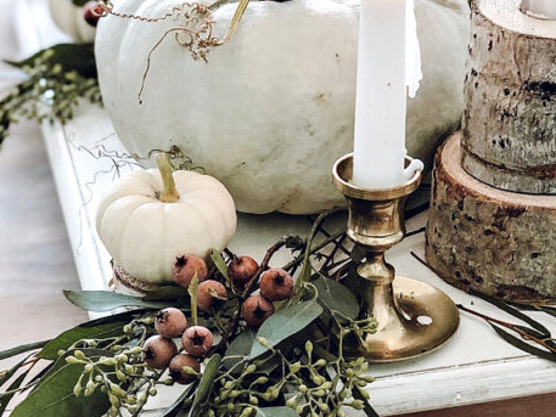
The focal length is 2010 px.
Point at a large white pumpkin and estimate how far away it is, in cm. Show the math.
Position in the image: (270, 68)
Edges: (99, 72), (464, 57)
Size in the image = √((464 - 99)² + (72 - 57)²) = 365 px
Physical size ≈ 18.5 cm
Distance = focal length · physical size / size in the image = 2010 · 18.5 / 365 = 101.9 cm
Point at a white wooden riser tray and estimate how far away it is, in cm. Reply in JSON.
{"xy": [476, 341], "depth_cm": 96.3}
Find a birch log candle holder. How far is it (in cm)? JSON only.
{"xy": [531, 155], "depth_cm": 95.6}
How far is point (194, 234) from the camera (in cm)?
95.7
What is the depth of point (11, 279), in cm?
115.1
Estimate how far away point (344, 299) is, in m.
0.937
